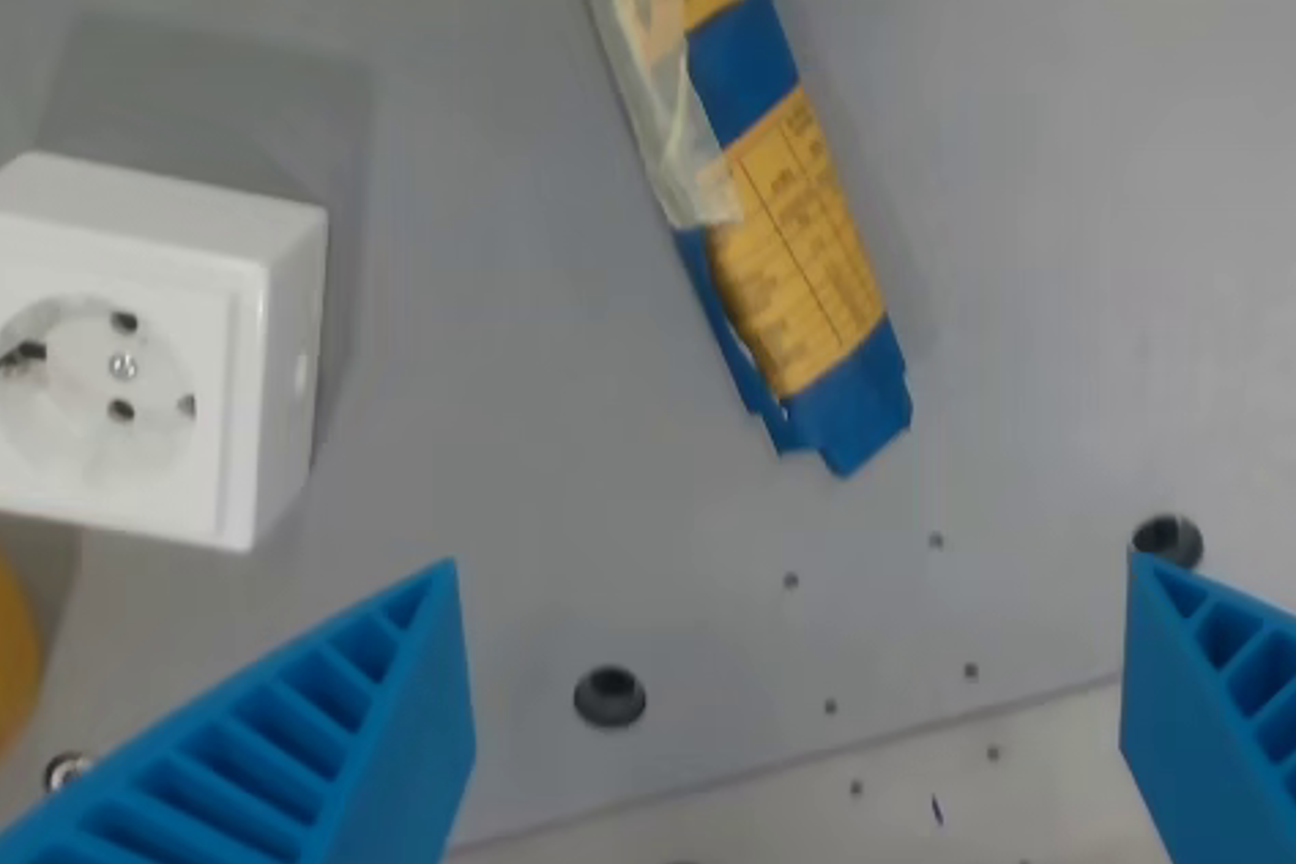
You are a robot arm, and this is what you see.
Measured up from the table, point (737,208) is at three centimetres.
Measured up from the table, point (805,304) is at three centimetres.
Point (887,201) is zero centimetres above the table.
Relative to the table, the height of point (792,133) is two centimetres.
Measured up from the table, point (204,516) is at five centimetres.
